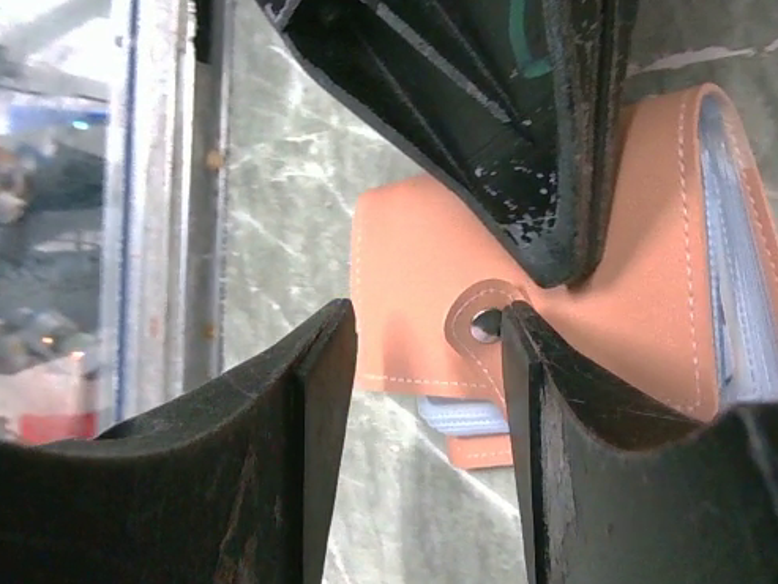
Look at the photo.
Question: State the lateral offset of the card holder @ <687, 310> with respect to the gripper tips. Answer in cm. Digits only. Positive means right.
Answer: 5.0

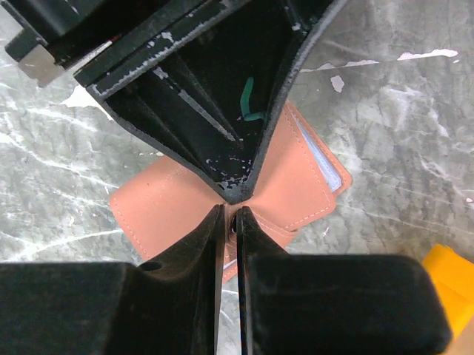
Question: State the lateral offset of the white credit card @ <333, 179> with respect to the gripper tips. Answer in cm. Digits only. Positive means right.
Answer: 5.1

